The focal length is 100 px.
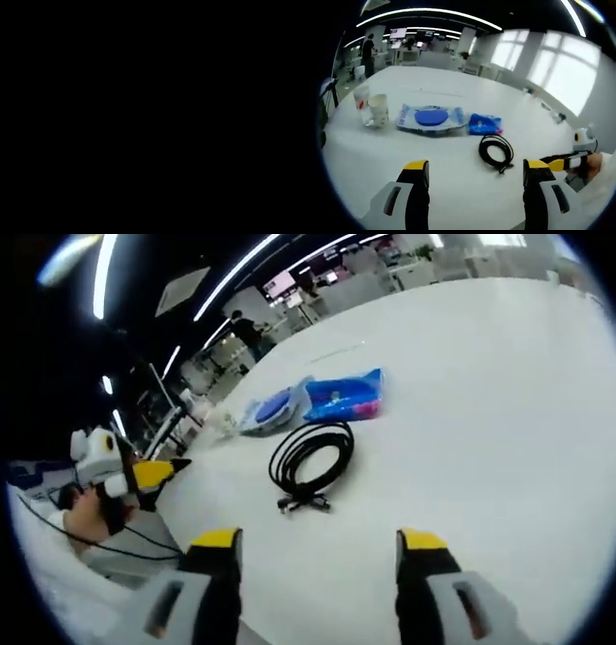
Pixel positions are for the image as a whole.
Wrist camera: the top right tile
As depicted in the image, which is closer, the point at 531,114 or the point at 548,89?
the point at 531,114

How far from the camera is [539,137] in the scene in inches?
17.38

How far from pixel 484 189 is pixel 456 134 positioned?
0.585 feet

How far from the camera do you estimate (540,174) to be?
0.234 ft

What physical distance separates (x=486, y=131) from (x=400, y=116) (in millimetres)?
282

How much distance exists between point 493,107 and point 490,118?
16.4 cm

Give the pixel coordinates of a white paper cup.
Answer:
(379,108)

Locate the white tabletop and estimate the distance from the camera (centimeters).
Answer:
(454, 191), 16.5 centimeters

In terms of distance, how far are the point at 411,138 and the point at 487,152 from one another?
0.697 feet

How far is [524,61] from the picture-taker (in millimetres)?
2426

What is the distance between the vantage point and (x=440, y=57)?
1.128m

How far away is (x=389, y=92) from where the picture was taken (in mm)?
357

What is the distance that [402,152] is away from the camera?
0.189m

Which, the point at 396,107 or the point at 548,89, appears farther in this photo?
the point at 548,89

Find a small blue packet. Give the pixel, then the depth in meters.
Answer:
[485,124], 0.368 meters

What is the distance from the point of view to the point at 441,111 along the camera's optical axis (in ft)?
1.087

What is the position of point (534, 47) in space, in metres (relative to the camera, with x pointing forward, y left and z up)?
(2.034, -1.770, 2.050)

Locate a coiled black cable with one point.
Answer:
(496, 151)

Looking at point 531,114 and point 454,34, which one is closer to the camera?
point 531,114

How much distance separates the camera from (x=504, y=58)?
316.0cm

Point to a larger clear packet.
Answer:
[431,119]

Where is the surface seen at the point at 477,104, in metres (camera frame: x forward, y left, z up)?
(0.501, -0.019, 0.066)
